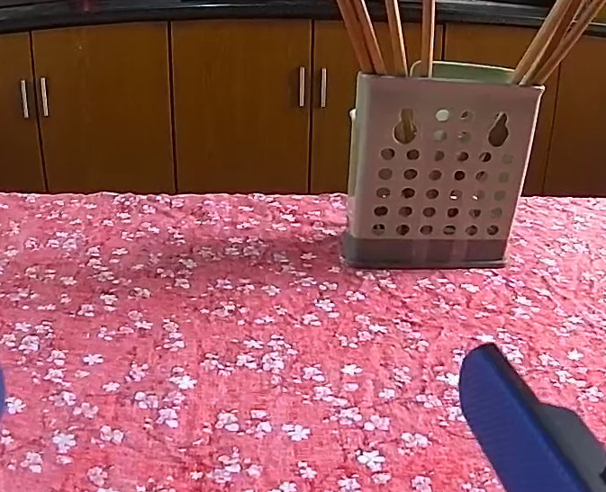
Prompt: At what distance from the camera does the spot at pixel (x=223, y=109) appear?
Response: Approximately 140.6 cm.

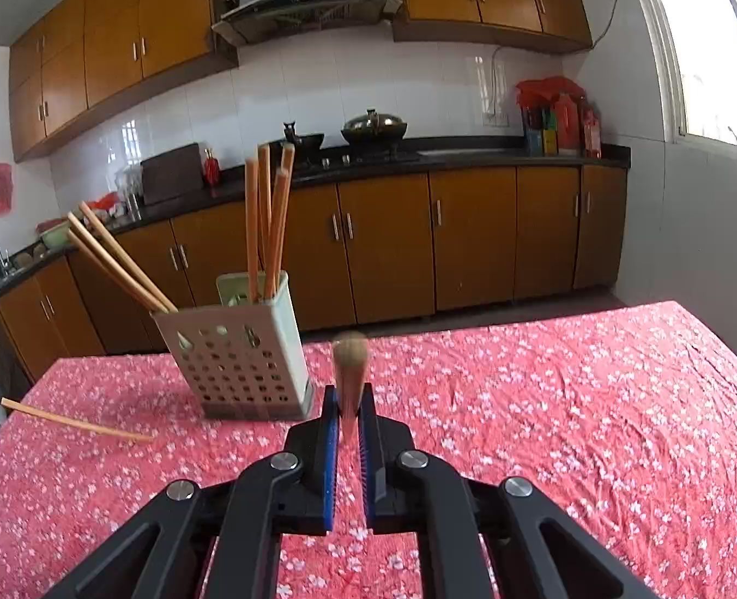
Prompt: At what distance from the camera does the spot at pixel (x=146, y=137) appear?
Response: Approximately 152.6 cm.

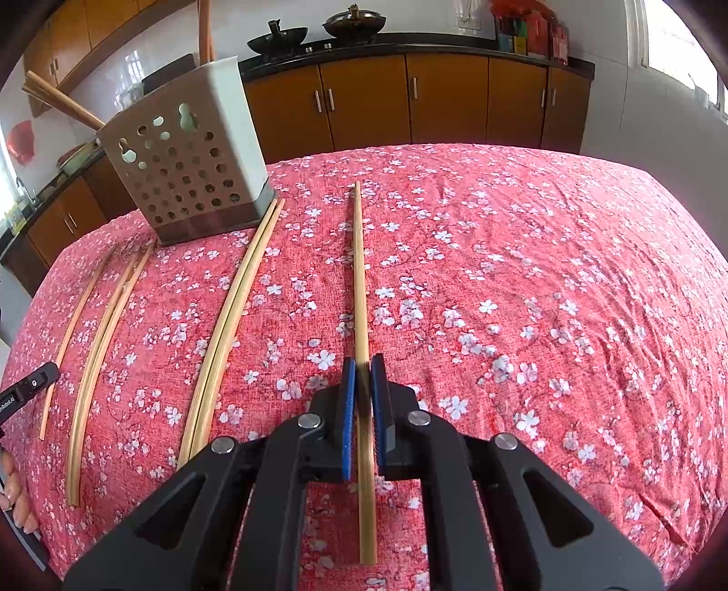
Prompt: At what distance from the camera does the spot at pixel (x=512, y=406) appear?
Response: Approximately 10.5 cm.

